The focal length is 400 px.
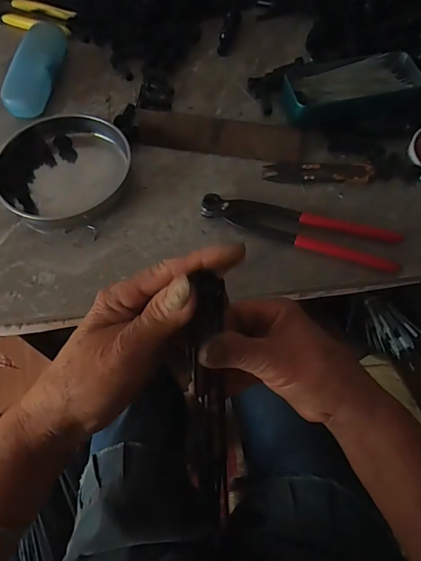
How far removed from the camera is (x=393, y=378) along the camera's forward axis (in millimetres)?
1133

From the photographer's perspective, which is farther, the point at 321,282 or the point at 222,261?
the point at 321,282

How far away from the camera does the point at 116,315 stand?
23.9cm

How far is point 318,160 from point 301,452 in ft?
1.13

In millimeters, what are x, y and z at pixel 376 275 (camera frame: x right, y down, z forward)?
(158, -5, 384)

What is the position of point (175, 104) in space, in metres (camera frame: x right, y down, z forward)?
(-0.044, -0.220, 0.505)

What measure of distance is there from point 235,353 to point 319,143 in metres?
0.31

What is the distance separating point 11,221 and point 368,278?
1.210ft

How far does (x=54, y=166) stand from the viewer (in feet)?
1.58

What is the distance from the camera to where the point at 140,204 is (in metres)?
0.43

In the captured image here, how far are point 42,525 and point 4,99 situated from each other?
0.88m

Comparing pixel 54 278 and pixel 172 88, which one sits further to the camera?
pixel 172 88

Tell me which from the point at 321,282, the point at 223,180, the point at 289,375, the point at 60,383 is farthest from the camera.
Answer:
the point at 223,180

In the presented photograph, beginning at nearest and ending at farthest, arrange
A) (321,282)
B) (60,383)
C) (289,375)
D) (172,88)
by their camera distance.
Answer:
(60,383) → (289,375) → (321,282) → (172,88)

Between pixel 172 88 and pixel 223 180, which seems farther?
pixel 172 88

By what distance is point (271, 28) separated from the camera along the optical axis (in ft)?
1.87

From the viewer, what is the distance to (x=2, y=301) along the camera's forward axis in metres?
0.38

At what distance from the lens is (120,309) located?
24.0 cm

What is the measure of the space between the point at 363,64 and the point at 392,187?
169 millimetres

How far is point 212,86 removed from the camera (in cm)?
51.6

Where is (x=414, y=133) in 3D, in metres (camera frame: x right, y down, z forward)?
(0.230, -0.165, 0.453)

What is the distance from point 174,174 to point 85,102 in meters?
0.17

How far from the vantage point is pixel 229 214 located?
0.42 meters
